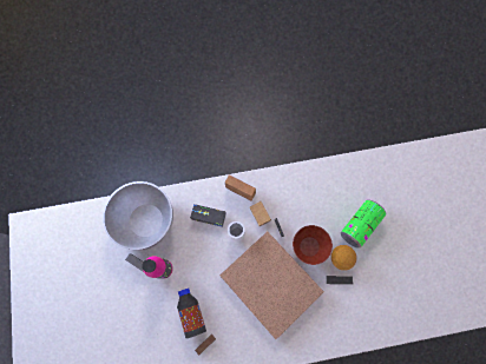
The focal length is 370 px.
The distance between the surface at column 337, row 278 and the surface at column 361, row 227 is 15 cm.
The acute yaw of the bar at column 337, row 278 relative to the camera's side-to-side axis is 1 deg.
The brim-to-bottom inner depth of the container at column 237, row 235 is 7 cm.
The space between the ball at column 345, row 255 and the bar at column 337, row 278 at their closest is 2 cm.
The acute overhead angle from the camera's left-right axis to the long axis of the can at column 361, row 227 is 50 deg.
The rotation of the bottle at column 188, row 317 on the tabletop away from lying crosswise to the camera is 71 deg.
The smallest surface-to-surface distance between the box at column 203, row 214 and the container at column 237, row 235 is 2 cm.
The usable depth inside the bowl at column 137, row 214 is 8 cm.
